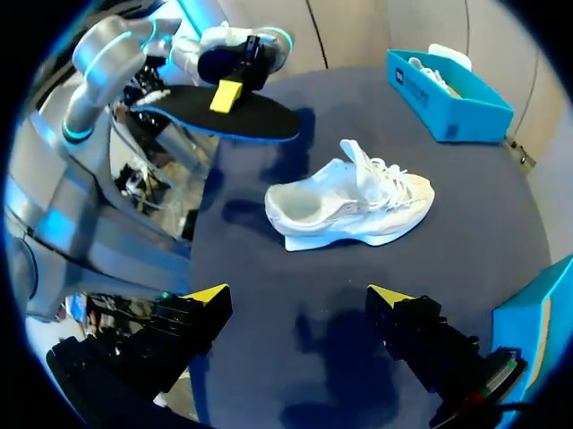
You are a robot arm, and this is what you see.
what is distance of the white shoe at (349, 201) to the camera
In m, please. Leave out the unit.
0.223

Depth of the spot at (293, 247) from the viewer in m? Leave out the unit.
0.329

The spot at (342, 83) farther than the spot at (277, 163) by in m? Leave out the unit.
0.114

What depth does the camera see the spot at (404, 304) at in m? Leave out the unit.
0.071

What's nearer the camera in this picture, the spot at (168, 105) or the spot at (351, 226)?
spot at (168, 105)

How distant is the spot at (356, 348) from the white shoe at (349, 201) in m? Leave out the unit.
0.231

